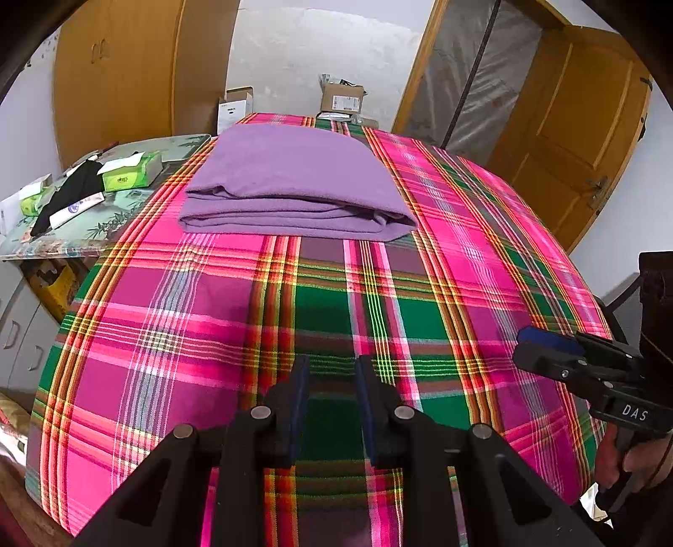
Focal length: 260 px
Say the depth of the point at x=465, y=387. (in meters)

approx. 0.156 meters

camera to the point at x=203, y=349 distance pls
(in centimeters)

approx. 13.6 centimeters

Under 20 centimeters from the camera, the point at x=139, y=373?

yes

